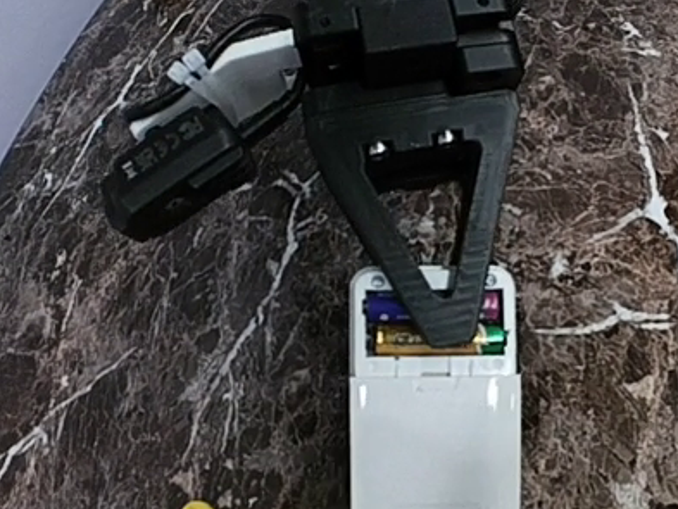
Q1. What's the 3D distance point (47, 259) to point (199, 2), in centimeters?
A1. approximately 31.3cm

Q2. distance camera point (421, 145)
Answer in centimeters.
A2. approximately 17.3cm

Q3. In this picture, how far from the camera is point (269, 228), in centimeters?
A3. approximately 37.9cm

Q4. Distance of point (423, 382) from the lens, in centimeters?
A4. approximately 18.1cm

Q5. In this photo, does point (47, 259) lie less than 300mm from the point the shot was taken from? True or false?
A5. false

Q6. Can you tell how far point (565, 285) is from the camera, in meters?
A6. approximately 0.293m

